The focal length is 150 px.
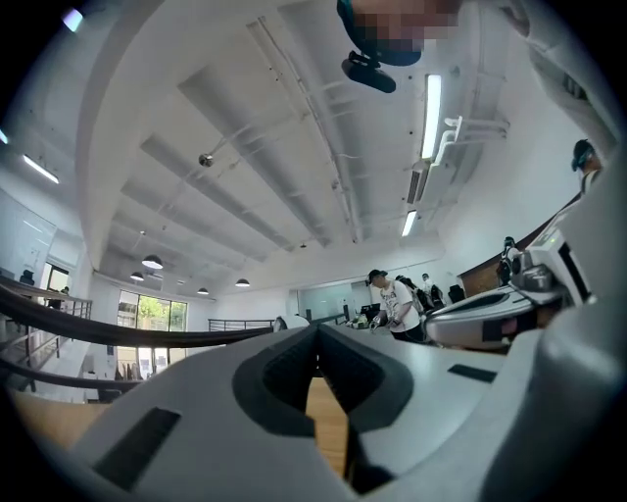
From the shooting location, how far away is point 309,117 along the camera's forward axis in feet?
5.459

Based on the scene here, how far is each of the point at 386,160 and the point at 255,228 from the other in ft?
12.064

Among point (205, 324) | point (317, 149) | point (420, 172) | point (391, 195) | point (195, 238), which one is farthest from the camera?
point (205, 324)

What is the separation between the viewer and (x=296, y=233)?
4.947 m

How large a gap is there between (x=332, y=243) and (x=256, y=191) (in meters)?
3.373

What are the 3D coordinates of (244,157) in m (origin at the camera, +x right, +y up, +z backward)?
(-1.148, 1.555, -2.059)

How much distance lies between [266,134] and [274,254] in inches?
182.26

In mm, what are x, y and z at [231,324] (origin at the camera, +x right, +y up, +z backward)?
(-3520, -3104, -5459)

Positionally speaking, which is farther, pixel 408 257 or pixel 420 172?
pixel 408 257

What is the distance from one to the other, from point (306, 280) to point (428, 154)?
16.306ft

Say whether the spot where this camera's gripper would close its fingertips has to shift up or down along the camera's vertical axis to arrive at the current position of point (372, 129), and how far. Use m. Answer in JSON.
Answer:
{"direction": "up", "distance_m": 1.969}

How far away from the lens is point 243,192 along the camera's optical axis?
3.076 m

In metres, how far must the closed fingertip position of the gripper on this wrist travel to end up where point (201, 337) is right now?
0.875

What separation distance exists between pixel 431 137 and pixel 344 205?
2.177 metres

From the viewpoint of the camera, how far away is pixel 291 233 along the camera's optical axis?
4.927 meters

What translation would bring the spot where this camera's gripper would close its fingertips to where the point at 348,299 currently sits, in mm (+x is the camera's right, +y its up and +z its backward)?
(1315, -1811, -5376)

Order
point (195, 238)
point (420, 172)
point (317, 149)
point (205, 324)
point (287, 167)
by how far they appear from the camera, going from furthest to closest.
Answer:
point (205, 324)
point (195, 238)
point (287, 167)
point (317, 149)
point (420, 172)

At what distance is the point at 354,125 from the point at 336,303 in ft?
17.893

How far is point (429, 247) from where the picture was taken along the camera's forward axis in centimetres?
444.7

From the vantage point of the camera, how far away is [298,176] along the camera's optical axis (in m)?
2.806

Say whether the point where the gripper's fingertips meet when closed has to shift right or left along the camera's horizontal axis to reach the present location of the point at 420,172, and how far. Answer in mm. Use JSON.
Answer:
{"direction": "right", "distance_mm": 1652}

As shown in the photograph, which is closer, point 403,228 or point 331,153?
point 331,153

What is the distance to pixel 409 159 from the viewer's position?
2262 millimetres

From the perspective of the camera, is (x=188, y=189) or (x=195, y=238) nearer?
(x=188, y=189)

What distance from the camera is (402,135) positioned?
1863mm

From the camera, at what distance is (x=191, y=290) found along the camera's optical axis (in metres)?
5.520

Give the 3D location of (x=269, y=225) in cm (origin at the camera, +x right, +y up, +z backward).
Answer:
(-135.1, 81.2, -436.4)
